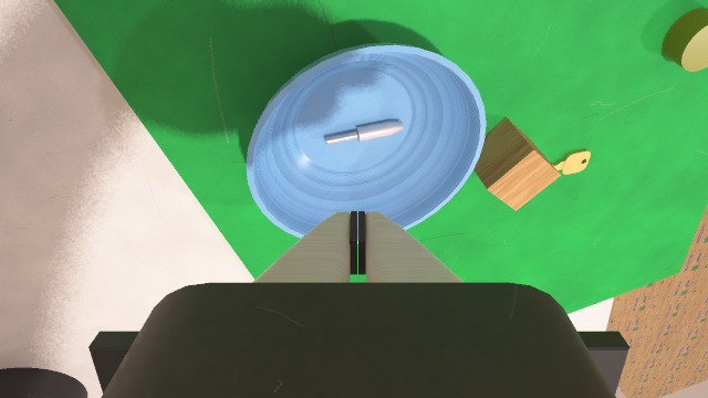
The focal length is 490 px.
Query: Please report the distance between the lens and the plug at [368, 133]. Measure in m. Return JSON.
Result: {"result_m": 0.26}
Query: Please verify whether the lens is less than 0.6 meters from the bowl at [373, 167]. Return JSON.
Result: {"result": true}
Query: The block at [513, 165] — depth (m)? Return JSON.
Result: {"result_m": 0.28}
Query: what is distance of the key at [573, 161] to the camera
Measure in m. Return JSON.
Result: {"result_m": 0.34}
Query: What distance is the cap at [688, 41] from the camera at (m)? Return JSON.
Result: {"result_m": 0.27}
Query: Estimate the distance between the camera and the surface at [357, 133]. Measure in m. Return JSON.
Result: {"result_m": 0.27}
